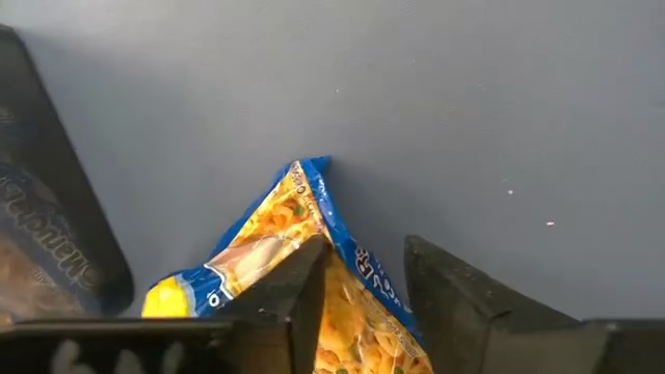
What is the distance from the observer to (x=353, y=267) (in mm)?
100

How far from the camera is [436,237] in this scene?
0.397 ft

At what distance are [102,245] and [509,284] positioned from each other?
18.7 cm

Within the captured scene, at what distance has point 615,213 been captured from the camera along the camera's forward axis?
101 mm

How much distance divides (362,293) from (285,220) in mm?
33

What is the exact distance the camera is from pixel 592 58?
0.316ft

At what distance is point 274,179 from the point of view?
139 mm

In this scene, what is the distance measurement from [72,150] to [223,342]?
0.19 meters

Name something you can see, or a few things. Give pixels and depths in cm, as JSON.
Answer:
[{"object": "yellow-and-blue noodle packet", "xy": [348, 319], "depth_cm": 10.0}]

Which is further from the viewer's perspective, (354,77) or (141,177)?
(141,177)

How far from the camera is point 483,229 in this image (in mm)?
115

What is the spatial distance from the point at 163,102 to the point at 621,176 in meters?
0.17

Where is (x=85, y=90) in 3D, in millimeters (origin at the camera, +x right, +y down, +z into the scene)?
(-124, -49, 165)

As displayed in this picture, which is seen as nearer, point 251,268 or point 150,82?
point 251,268

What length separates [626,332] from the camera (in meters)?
0.04

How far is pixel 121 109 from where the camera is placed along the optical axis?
0.16 m

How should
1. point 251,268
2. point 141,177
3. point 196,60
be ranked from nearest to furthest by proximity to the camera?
point 251,268
point 196,60
point 141,177

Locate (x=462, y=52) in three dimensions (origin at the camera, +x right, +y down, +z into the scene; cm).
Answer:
(4.1, -4.4, 10.7)
